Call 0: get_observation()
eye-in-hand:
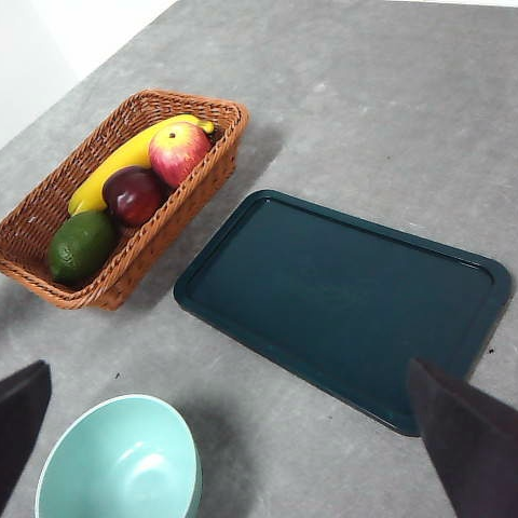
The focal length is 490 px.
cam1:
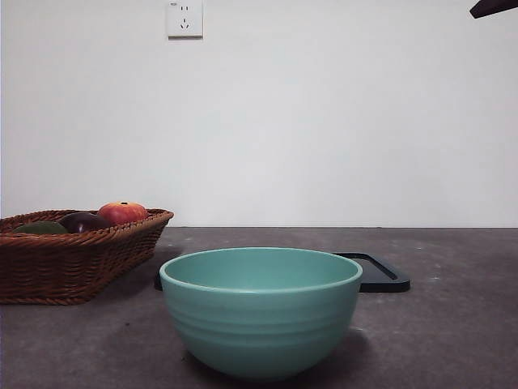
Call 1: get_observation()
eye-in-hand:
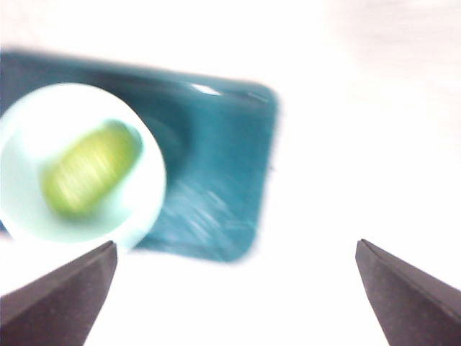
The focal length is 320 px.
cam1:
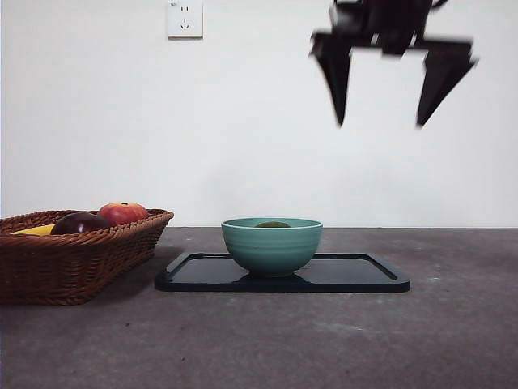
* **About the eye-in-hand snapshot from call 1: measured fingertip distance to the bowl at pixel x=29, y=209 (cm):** 19
